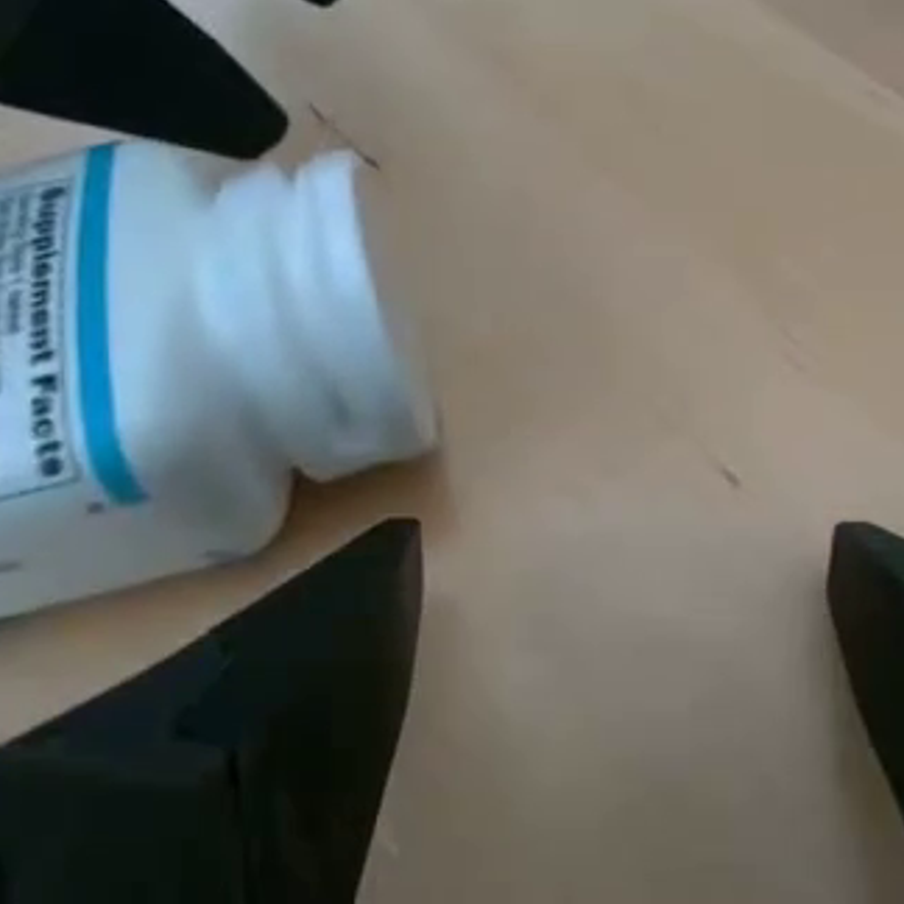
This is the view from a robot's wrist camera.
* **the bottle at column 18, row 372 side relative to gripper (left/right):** Left
